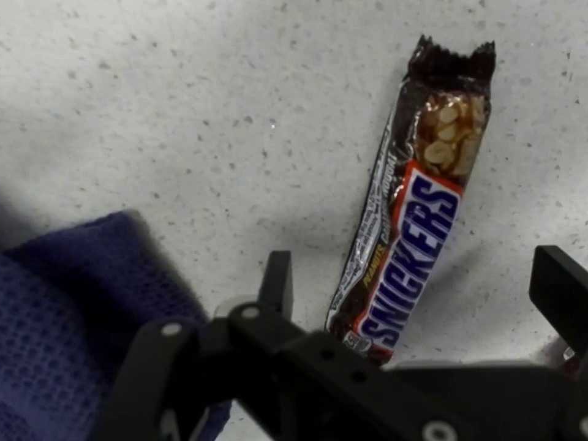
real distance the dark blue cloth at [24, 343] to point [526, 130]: 19.1 cm
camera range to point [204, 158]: 17.4 cm
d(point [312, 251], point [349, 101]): 6.5 cm
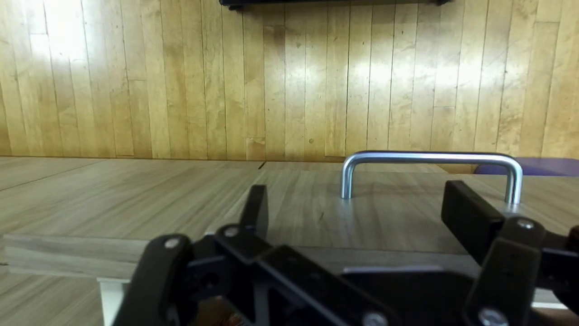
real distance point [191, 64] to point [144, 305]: 95.7 cm
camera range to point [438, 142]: 92.2 cm
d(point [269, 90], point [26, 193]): 59.5 cm
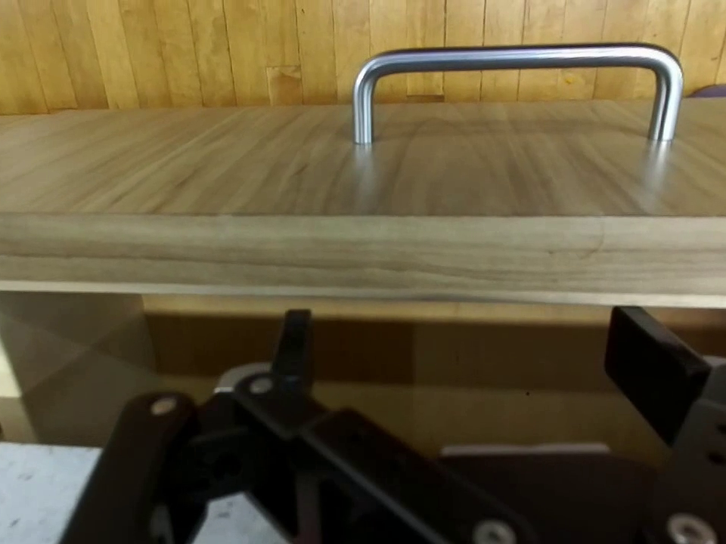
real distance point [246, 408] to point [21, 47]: 114.5 cm
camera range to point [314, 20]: 92.5 cm
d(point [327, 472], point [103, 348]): 19.7 cm
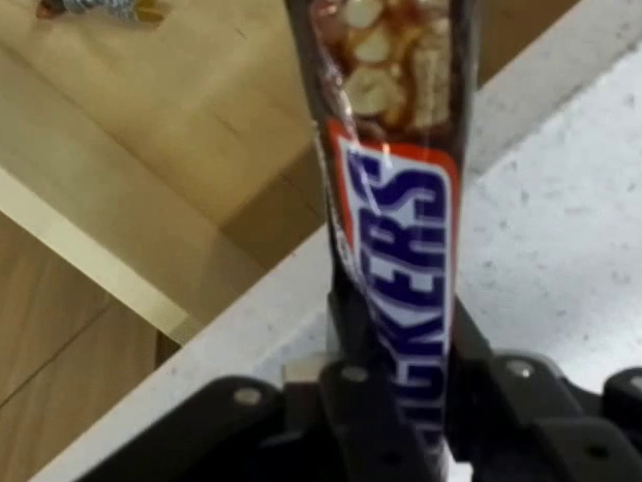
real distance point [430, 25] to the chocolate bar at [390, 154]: 2.1 cm
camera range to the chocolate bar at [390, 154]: 12.5 cm
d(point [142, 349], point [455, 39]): 25.9 cm
